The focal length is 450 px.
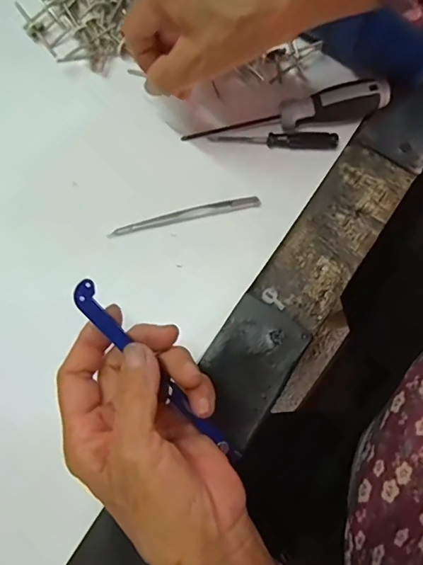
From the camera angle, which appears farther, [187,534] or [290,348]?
[290,348]

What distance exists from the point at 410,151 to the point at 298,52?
0.11 meters

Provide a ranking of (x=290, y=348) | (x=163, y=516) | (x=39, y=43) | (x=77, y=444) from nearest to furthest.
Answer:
(x=163, y=516), (x=77, y=444), (x=290, y=348), (x=39, y=43)

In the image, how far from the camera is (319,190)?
327 mm

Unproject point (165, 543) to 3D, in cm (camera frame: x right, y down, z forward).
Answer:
(-1.8, 10.4, 18.0)

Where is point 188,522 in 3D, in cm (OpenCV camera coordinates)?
(-0.9, 9.7, 18.3)

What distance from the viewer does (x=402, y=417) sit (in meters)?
0.30

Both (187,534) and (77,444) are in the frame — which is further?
(77,444)

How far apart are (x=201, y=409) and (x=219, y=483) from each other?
34 mm

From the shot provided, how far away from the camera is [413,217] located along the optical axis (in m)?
0.38

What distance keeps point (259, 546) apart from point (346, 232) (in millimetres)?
205

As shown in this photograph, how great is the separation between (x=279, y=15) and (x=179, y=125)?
121 millimetres

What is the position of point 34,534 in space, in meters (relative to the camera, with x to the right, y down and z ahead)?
(-0.122, 0.174, 0.312)

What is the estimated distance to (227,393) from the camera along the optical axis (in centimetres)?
28.0

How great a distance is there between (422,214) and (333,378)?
175mm

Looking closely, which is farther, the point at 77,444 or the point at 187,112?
the point at 187,112

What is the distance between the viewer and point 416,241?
385 millimetres

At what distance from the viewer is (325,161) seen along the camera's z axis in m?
0.33

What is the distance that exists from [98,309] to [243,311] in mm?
103

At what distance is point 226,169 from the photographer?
0.33 metres

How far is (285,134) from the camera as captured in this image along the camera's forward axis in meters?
0.33

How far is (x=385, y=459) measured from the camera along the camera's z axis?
29.4 centimetres

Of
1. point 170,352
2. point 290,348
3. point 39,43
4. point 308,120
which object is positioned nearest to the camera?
point 170,352
